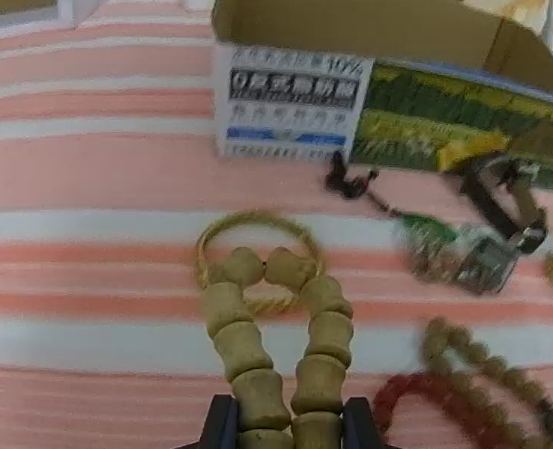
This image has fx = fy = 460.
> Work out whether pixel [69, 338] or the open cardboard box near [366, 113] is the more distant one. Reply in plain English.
Of the two, pixel [69, 338] and the open cardboard box near [366, 113], the farther is the open cardboard box near [366, 113].
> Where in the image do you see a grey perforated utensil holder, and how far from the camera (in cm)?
I don't see any grey perforated utensil holder in this image.
